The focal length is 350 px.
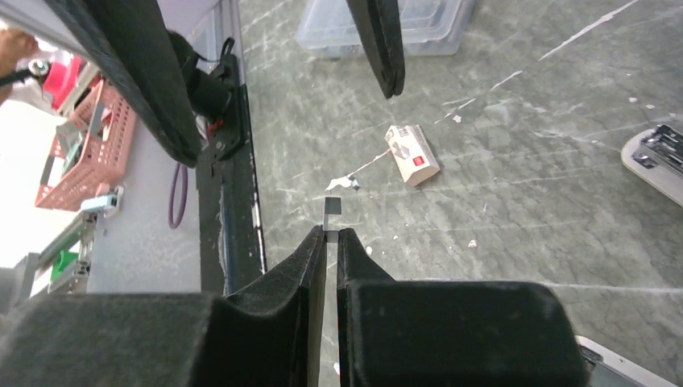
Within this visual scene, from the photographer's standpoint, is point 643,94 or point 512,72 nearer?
point 643,94

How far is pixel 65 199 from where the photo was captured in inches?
31.14

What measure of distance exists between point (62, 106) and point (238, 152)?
1185 millimetres

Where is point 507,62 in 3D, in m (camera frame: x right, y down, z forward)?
(0.137, -0.110, 0.297)

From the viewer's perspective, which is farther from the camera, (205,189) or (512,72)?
(205,189)

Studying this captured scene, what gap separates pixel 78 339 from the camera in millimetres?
31

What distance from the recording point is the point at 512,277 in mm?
247

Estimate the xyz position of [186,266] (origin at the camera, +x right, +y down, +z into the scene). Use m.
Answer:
(-0.229, 0.106, 0.494)

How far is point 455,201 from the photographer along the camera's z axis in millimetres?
289

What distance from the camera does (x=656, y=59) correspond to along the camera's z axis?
23.3cm

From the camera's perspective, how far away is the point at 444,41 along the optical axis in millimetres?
315

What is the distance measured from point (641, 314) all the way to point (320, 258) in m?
0.210

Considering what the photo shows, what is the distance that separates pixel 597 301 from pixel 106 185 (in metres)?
0.809

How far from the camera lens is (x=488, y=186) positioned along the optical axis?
0.276m

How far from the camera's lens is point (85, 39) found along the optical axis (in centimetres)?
7.3

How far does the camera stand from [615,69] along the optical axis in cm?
24.6

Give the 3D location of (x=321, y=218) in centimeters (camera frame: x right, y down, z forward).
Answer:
(-2.8, 2.8, 37.2)

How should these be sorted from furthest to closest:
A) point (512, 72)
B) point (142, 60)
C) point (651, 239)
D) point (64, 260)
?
point (64, 260) → point (512, 72) → point (651, 239) → point (142, 60)

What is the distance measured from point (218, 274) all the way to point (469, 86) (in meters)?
0.360

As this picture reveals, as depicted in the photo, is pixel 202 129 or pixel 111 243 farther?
pixel 111 243

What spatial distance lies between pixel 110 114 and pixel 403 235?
730 millimetres

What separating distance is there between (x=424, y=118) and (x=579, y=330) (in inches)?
8.14

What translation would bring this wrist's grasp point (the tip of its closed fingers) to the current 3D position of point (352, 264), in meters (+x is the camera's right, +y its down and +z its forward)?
(0.007, 0.002, -0.051)

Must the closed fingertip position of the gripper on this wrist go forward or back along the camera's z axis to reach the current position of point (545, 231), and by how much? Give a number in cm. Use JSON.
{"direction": "forward", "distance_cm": 9.4}

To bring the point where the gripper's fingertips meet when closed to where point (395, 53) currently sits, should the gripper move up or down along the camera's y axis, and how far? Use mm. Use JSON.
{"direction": "up", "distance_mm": 54}

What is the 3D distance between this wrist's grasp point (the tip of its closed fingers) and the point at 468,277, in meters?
0.158

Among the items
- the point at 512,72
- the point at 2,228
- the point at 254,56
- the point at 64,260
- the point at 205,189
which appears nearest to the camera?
the point at 512,72
